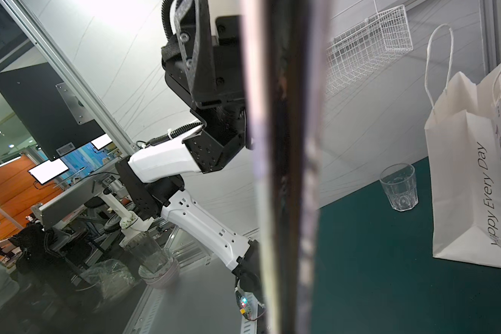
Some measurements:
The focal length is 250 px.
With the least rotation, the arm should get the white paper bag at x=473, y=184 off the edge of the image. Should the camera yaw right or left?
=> Left.
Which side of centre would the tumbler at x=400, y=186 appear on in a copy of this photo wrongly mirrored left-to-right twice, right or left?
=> Right.
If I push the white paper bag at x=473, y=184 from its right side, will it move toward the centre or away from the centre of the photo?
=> Toward the centre.
